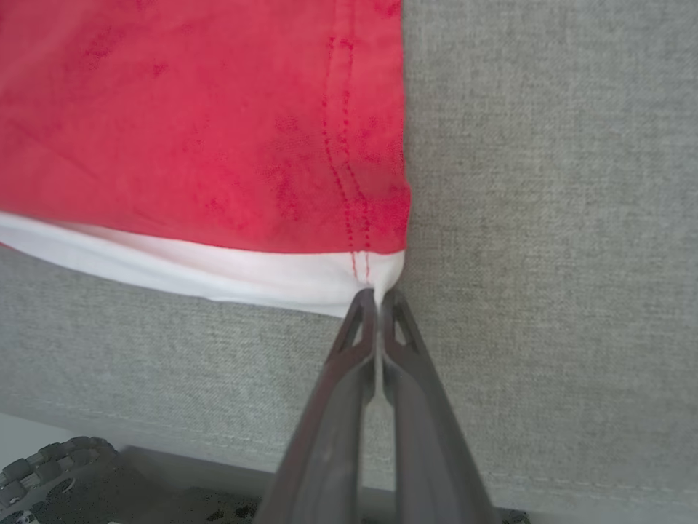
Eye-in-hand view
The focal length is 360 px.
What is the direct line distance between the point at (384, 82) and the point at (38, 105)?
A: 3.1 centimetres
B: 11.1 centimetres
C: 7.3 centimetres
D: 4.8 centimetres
B: 11.1 centimetres
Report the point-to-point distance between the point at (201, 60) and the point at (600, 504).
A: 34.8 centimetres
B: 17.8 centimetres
B: 17.8 centimetres
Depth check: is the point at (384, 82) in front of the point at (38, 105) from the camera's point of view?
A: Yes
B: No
A: Yes
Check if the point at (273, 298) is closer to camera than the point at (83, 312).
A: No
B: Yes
B: Yes
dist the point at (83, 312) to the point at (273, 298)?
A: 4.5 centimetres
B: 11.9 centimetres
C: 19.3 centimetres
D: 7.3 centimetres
D: 7.3 centimetres
